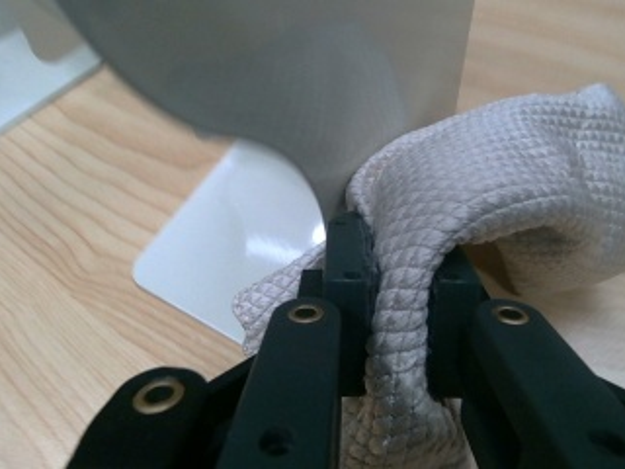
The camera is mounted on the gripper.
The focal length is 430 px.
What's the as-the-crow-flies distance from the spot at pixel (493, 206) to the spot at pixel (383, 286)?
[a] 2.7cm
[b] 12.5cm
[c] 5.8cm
a
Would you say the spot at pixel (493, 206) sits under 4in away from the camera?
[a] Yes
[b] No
a
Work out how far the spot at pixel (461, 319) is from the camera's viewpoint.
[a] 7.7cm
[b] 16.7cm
a
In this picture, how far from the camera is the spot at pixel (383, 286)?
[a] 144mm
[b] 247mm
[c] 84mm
c
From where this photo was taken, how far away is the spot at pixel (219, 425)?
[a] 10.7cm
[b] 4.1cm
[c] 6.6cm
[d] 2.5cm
c
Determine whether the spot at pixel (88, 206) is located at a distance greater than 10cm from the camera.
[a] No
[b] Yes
b
